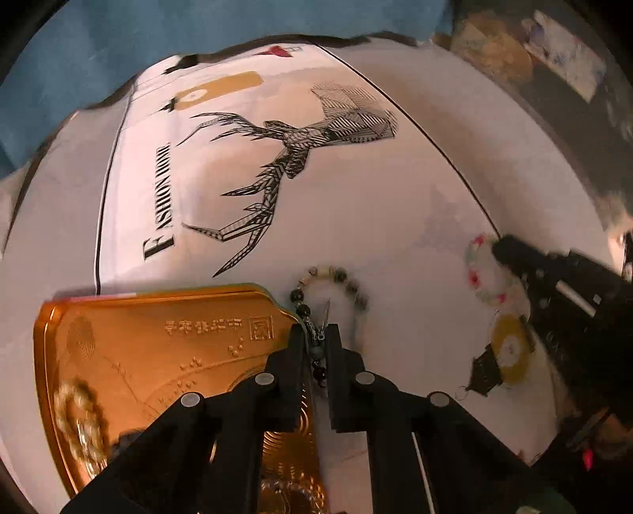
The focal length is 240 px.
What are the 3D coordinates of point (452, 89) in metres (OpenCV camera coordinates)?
(0.215, -0.280, 0.257)

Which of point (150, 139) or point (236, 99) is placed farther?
point (236, 99)

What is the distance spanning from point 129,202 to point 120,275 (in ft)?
0.224

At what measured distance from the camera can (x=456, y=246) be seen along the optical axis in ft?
0.518

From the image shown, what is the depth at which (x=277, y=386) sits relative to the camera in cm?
7.6

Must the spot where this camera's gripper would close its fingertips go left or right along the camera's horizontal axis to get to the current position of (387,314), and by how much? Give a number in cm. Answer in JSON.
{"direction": "right", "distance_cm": 4.4}

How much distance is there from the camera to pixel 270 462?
10.3cm

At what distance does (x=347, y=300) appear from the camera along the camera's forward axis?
0.464ft

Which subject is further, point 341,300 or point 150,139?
point 150,139

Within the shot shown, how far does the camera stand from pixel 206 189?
16.6 centimetres

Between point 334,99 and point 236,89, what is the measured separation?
11.8 cm

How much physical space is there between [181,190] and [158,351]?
0.121 meters

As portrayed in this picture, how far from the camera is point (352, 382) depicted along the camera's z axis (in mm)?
79

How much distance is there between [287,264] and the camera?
0.148 meters

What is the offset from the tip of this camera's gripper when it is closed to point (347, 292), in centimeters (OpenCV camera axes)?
(1.9, -2.0, 1.2)

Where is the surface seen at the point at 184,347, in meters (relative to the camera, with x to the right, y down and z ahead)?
(-0.077, 0.046, 0.123)

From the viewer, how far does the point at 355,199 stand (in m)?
0.166

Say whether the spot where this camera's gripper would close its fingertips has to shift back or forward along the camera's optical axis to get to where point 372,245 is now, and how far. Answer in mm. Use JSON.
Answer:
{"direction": "forward", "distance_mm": 24}

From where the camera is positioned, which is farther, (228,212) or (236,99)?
(236,99)

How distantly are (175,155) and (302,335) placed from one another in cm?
19.5

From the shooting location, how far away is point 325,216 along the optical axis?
160 millimetres

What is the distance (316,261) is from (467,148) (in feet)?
0.696

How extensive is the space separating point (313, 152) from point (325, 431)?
7.78 inches

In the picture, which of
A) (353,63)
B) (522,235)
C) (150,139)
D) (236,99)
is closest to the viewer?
(522,235)

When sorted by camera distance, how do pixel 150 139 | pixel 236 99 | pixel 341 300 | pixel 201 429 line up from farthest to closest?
pixel 236 99 → pixel 150 139 → pixel 341 300 → pixel 201 429

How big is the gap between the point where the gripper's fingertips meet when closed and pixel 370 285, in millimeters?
44

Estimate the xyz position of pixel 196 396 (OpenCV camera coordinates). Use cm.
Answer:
(-4.1, 4.4, 6.8)
